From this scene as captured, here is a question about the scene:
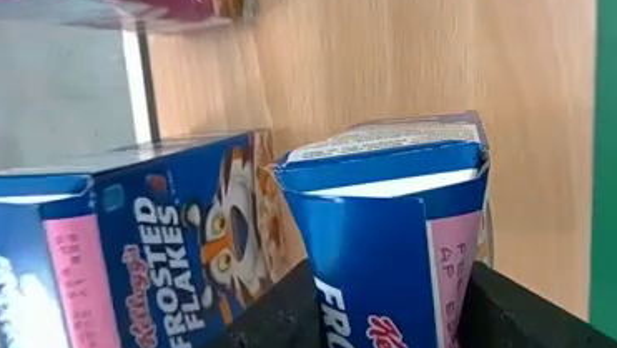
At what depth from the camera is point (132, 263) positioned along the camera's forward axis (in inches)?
5.95

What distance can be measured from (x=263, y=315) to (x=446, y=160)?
0.118 ft

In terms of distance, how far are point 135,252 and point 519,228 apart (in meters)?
0.15

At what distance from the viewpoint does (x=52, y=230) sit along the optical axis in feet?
0.45

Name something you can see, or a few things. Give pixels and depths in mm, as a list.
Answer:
- shelf [373, 34]: 226 mm

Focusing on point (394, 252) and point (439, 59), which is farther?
point (439, 59)

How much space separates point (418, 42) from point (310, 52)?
0.05 m

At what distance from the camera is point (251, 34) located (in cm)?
24.2

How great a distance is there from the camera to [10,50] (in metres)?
1.34

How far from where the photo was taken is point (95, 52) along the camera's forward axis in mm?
1274

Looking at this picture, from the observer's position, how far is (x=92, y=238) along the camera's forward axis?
13.8cm

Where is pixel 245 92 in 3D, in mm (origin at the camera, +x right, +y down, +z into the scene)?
(-28, -37, 248)

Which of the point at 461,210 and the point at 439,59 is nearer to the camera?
the point at 461,210

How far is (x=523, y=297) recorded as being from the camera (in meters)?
0.08

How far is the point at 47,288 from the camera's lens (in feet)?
0.46

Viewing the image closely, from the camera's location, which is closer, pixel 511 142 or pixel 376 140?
pixel 376 140

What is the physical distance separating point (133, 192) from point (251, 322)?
0.09 m

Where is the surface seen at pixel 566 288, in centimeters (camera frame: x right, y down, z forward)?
(11.0, 4.9, 22.1)
